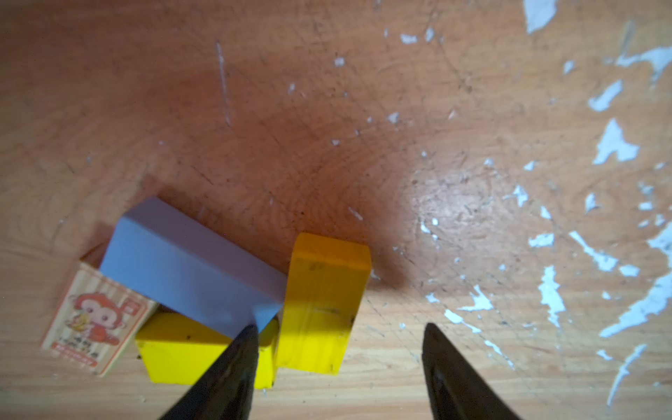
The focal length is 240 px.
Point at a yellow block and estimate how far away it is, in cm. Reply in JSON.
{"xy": [330, 266], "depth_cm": 8.3}
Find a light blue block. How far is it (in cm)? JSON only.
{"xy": [169, 258], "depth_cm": 8.0}
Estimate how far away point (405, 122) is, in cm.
7.6
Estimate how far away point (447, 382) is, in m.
0.069
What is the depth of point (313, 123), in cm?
7.6
